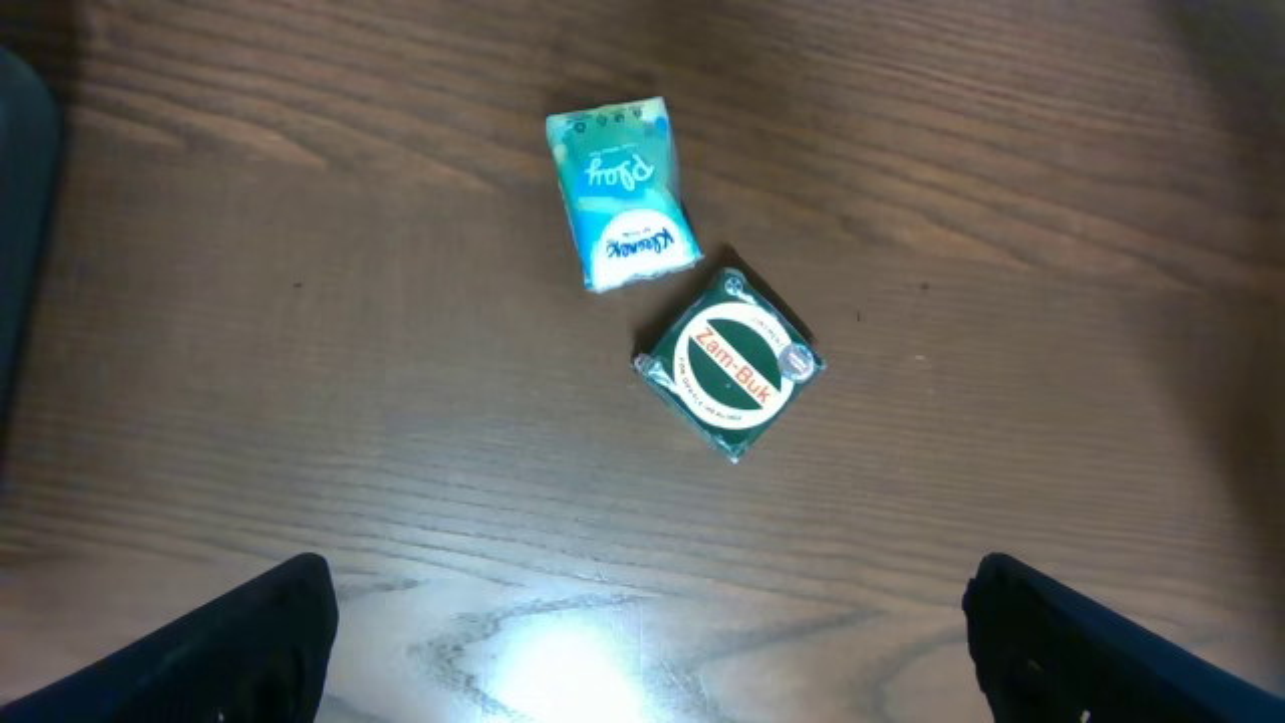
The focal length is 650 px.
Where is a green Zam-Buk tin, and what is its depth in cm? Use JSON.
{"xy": [729, 368], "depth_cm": 29.0}
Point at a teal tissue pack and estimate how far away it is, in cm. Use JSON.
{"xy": [613, 139], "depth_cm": 27.4}
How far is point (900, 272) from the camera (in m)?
0.325
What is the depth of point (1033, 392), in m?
0.334
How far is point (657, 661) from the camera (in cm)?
31.1
